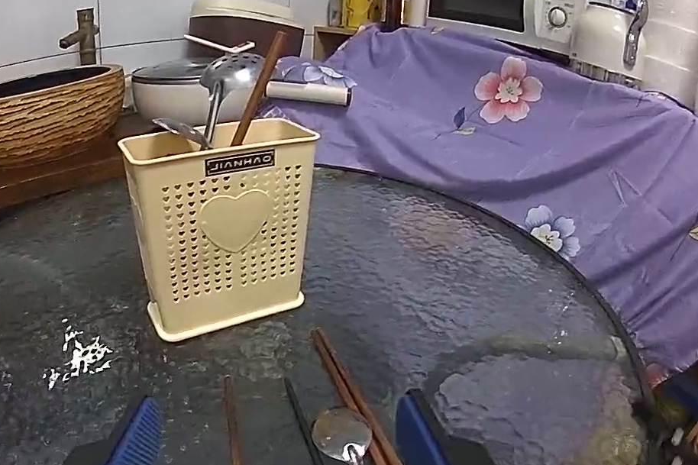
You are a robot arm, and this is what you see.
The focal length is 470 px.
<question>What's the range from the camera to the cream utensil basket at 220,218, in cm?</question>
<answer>34.3 cm</answer>
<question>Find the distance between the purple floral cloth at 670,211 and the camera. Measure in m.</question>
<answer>0.612 m</answer>
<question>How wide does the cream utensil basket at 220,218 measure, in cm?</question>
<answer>13.7 cm</answer>
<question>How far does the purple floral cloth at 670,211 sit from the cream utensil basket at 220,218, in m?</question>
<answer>0.787 m</answer>
